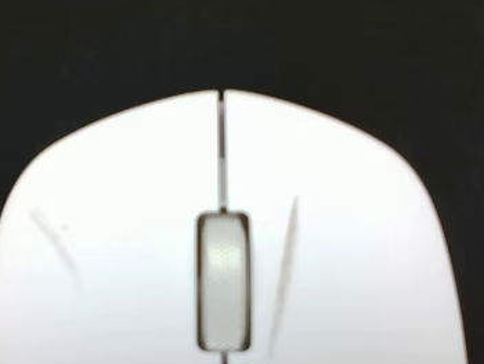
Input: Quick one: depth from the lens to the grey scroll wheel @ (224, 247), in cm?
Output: 9.9 cm
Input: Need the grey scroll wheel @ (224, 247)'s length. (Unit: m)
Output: 0.016 m
